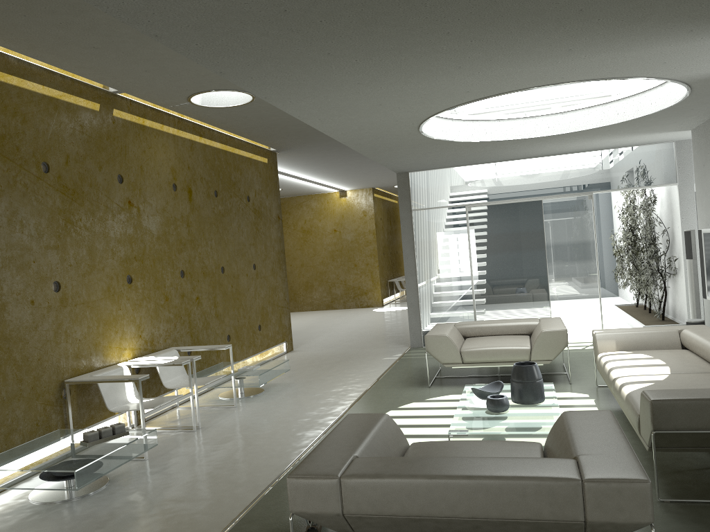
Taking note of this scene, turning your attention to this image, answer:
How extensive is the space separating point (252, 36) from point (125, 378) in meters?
3.03

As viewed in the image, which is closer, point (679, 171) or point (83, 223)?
point (83, 223)

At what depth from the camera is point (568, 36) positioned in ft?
12.0

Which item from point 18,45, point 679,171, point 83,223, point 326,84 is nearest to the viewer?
point 326,84

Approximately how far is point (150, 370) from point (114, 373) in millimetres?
866

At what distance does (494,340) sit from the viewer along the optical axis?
6826 millimetres

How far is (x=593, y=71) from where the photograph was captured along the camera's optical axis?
14.8ft

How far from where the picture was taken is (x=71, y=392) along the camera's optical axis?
5.22 metres

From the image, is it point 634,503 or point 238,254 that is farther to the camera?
point 238,254

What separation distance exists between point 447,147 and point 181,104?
3.10 metres

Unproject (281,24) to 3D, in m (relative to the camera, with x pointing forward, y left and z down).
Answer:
(3.10, 0.37, -1.22)

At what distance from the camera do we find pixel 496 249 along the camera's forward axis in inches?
357

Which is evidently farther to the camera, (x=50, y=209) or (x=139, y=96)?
(x=139, y=96)

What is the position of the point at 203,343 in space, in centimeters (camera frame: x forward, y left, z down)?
(742, 183, 94)

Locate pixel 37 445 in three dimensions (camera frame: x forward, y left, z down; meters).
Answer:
(4.53, 2.34, 1.33)

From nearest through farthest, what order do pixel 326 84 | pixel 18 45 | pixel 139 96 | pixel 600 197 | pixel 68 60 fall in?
pixel 326 84
pixel 18 45
pixel 68 60
pixel 139 96
pixel 600 197

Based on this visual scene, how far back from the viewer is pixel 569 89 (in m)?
6.14

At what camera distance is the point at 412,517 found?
2555 mm

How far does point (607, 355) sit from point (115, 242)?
4709 millimetres

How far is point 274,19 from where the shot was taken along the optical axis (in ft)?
9.95

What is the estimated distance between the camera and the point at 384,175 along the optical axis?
14469mm

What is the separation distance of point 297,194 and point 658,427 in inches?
563

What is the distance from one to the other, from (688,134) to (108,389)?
296 inches
